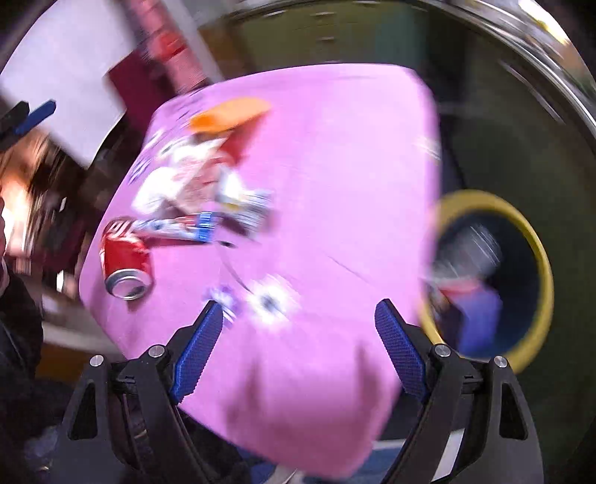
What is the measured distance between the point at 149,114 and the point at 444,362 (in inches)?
62.13

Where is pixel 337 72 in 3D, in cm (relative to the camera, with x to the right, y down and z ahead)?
(7.4, -30.5, 31.4)

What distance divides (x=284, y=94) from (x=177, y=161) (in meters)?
0.221

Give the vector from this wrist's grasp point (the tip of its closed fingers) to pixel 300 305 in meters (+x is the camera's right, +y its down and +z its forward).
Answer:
(0.003, 0.017, 0.073)

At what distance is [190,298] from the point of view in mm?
235

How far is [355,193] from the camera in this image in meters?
0.231

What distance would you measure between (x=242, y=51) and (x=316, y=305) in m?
1.925

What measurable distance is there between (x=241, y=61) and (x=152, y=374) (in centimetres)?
192.1

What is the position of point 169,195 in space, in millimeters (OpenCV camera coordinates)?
(-149, -60, 237)

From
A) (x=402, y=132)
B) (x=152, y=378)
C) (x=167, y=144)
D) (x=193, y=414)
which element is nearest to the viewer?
(x=152, y=378)

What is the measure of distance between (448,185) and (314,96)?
94.3cm

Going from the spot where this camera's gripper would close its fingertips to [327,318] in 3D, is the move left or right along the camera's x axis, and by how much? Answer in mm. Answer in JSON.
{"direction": "right", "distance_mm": 26}

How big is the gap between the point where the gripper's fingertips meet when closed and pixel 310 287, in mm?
78

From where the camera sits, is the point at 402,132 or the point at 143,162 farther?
the point at 143,162

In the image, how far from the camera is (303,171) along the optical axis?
0.261m

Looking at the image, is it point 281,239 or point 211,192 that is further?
point 211,192

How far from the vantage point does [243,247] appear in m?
0.242

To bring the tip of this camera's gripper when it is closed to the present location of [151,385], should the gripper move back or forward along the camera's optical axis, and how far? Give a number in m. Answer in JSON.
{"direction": "back", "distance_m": 0.077}

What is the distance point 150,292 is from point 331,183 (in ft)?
0.873

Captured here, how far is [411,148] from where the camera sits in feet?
0.772

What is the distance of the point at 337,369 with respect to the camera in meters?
0.171

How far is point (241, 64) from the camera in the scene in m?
1.302

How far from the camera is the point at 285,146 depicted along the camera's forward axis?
286mm

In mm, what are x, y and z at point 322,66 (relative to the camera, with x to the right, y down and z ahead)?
(49, -332, 325)

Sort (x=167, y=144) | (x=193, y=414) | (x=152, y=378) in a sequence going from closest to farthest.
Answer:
(x=152, y=378) → (x=193, y=414) → (x=167, y=144)

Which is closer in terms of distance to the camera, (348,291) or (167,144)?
(348,291)

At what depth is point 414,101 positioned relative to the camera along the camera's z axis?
26.1 centimetres
